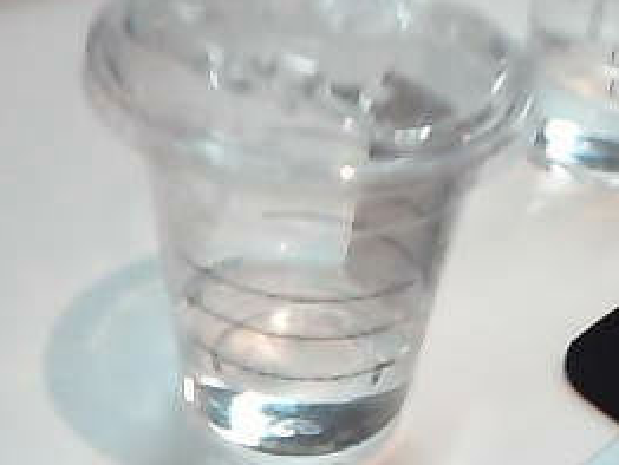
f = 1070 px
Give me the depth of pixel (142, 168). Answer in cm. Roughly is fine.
Approximately 41 cm.
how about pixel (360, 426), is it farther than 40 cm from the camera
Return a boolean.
False
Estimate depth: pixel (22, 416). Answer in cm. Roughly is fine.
Approximately 30 cm.
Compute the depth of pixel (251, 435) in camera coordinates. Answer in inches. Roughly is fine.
Approximately 11 in.
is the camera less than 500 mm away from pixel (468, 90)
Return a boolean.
True
